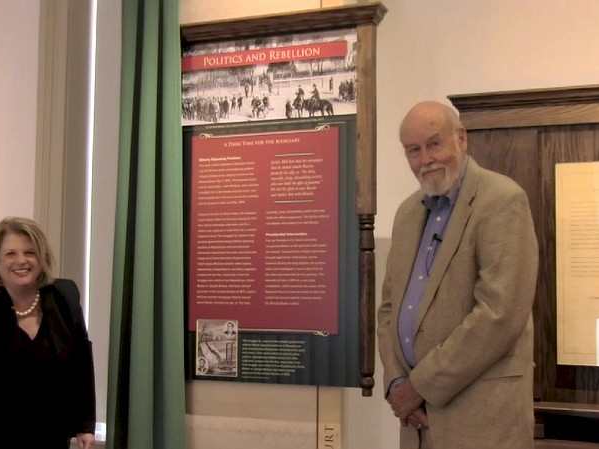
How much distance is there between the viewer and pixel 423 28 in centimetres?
352

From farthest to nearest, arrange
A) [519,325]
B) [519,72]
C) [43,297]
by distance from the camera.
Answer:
1. [519,72]
2. [43,297]
3. [519,325]

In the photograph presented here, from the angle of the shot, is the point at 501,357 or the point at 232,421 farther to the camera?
the point at 232,421

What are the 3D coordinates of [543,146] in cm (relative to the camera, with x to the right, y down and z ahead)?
(86, -27, 279)

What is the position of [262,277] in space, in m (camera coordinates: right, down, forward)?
(-0.14, 0.20, 2.94)

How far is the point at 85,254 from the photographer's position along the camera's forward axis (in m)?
3.69

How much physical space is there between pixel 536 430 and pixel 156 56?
1.96 meters

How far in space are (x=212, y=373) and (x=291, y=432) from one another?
375 mm

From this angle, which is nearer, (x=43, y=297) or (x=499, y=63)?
(x=43, y=297)

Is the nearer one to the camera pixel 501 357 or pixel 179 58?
pixel 501 357

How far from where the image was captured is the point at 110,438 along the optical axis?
3.06m

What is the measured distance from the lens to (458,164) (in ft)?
7.39

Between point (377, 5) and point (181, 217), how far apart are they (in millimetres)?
1074

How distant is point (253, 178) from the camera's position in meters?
2.97

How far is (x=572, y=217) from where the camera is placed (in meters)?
2.73

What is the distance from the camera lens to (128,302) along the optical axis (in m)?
3.12

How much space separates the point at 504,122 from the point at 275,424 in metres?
1.38

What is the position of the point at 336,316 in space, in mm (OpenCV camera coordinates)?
(133, 330, 2826)

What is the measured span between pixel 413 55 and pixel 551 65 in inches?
23.4

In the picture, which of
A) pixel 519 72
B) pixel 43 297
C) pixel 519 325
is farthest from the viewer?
pixel 519 72

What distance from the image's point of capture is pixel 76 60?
365 centimetres

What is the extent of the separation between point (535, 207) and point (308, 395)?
106 centimetres

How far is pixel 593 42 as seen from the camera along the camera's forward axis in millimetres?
3248
